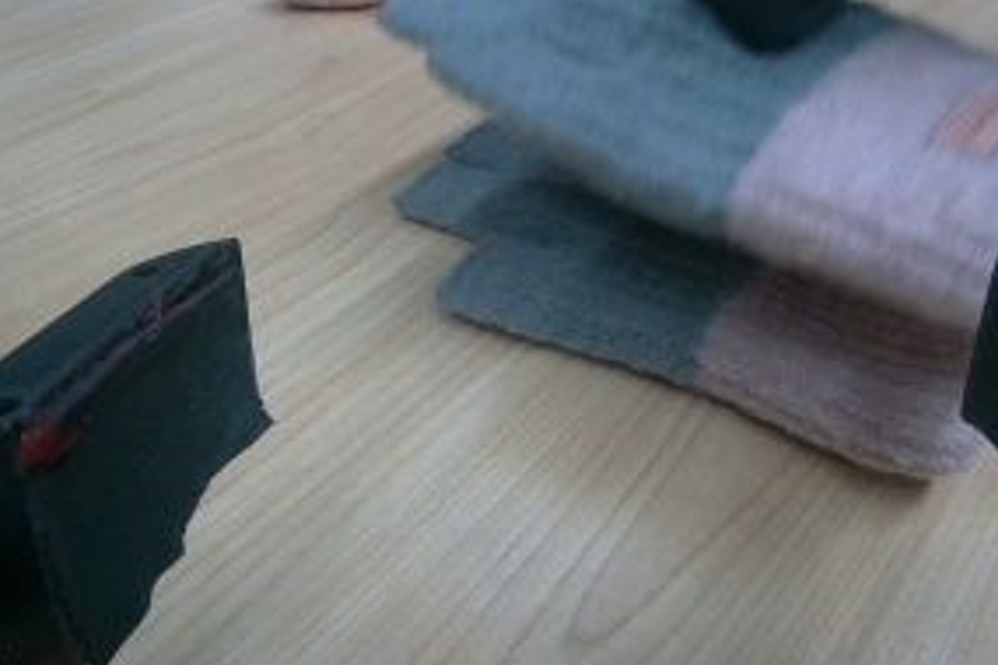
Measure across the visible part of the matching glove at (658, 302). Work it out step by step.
Real size ≈ 15.6 cm
Opposite edges: (404, 190), (974, 442)
Apparent size = √((974 - 404)² + (442 - 190)²) = 623 px
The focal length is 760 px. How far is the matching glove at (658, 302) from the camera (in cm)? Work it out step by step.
Depth = focal length · real size / apparent size = 760 · 15.6 / 623 = 19.0 cm
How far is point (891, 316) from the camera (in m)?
0.163
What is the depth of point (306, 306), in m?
0.194
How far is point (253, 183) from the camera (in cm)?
24.1
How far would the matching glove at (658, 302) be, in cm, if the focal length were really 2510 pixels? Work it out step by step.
Depth = focal length · real size / apparent size = 2510 · 15.6 / 623 = 62.9 cm
